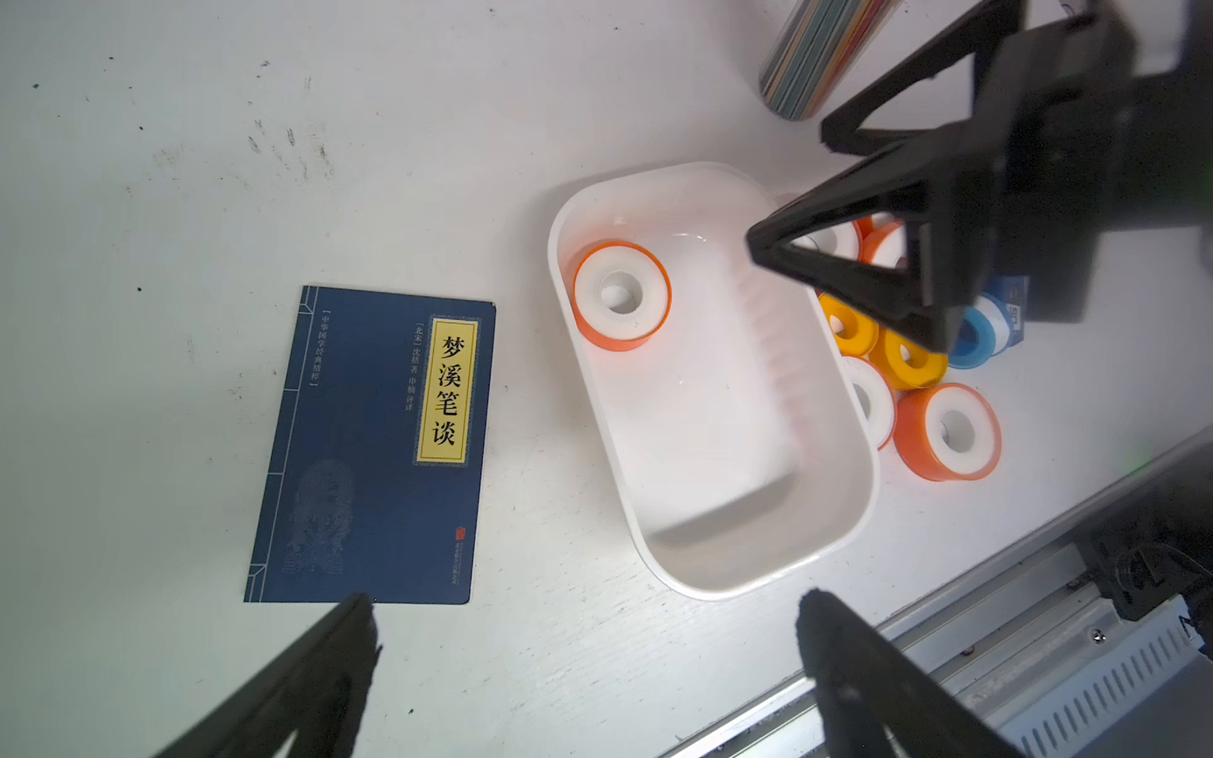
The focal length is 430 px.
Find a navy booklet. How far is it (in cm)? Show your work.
Pixel: (374, 446)
Edge pixels: (273, 443), (482, 462)
Size in pixels = √((482 - 273)² + (462 - 443)²) = 210 px
Actual size ≈ 12.7 cm
Depth = focal length · actual size / size in pixels = 430 · 12.7 / 210 = 26.0 cm
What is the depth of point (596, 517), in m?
0.290
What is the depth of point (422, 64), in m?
0.346
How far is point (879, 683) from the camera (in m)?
0.069
